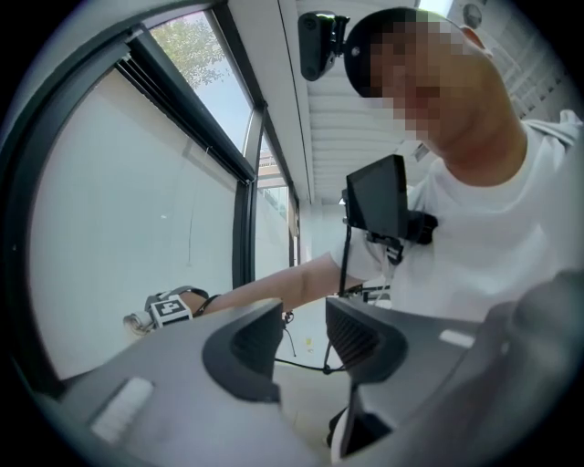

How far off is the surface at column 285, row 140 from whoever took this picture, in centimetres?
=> The surface at column 285, row 140 sits about 136 cm away.
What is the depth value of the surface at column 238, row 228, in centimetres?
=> Roughly 64 cm from the viewpoint.
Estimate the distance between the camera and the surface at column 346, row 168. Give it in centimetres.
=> About 208 cm.
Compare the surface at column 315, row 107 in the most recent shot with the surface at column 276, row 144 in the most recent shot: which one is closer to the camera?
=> The surface at column 315, row 107 in the most recent shot sits closer.
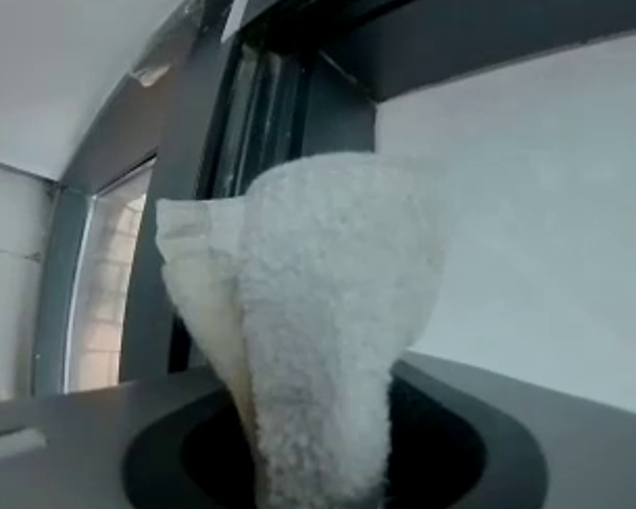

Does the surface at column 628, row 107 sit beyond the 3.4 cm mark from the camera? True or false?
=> true
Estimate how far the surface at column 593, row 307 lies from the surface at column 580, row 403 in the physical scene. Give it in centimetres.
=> I'd say 5 cm.
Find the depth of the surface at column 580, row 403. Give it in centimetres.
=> About 6 cm from the camera.
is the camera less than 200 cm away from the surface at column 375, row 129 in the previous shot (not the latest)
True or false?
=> true
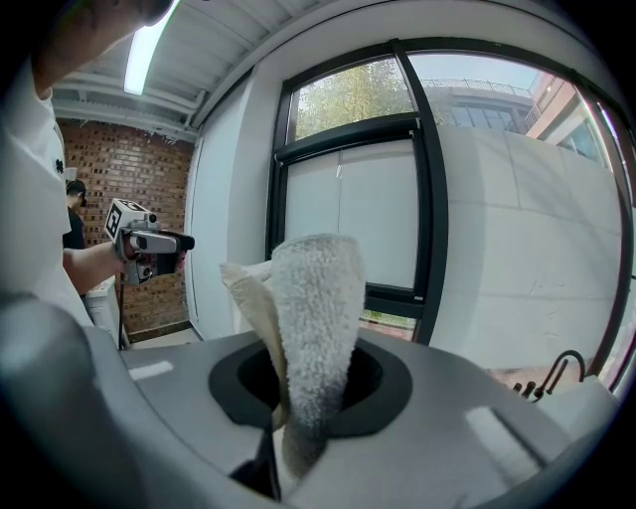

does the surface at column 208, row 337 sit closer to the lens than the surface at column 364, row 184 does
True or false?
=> false
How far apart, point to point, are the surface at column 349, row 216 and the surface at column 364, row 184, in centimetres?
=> Somewhere around 16 cm.
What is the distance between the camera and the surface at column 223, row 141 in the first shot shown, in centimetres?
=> Roughly 45 cm from the viewpoint.
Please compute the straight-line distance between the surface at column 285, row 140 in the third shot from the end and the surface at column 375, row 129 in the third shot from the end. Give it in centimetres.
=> My estimate is 107 cm.
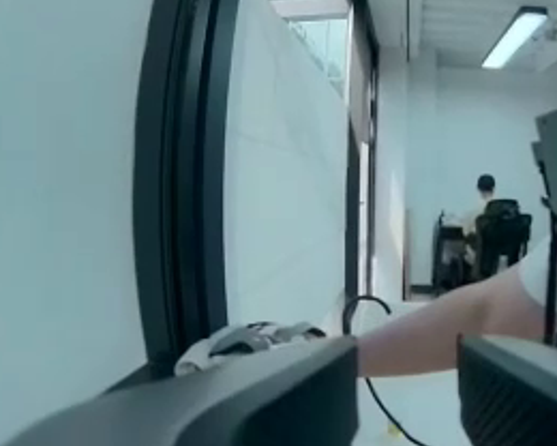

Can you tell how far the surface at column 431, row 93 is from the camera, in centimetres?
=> Roughly 237 cm.
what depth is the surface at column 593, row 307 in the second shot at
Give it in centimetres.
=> That's 9 cm.
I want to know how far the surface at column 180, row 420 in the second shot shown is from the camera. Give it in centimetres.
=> It's roughly 7 cm from the lens.
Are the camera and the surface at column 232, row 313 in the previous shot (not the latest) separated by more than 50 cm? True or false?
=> true
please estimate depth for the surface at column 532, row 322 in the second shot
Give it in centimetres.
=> Depth: 11 cm.
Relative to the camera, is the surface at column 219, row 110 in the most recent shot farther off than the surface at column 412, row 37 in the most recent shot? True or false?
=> false
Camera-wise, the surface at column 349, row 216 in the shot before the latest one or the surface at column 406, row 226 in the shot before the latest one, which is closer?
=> The surface at column 406, row 226 in the shot before the latest one is in front.
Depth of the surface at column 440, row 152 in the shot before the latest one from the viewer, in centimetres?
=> Roughly 39 cm from the viewpoint.
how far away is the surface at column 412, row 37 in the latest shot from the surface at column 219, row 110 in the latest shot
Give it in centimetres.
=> Approximately 226 cm.
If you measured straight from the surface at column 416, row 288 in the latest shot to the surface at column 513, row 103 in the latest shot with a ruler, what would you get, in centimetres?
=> roughly 194 cm
